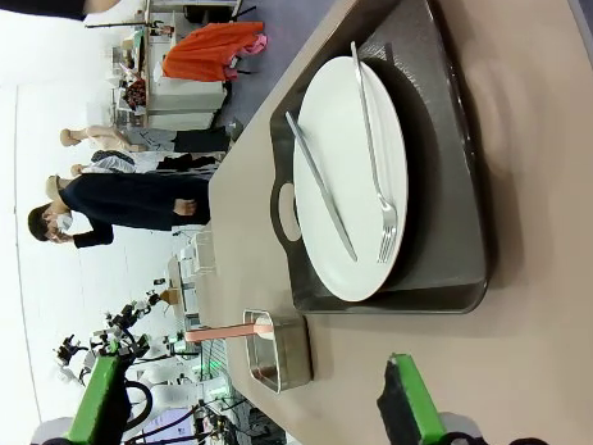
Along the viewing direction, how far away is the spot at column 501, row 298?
0.32m

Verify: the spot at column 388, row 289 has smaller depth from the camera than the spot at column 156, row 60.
yes

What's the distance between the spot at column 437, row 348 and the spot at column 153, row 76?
3.92m

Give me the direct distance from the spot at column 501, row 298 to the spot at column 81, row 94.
4.76m

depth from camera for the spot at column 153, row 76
3.79m

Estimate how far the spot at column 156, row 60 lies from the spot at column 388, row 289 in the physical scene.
3.95m

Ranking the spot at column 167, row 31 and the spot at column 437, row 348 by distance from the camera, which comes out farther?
the spot at column 167, row 31

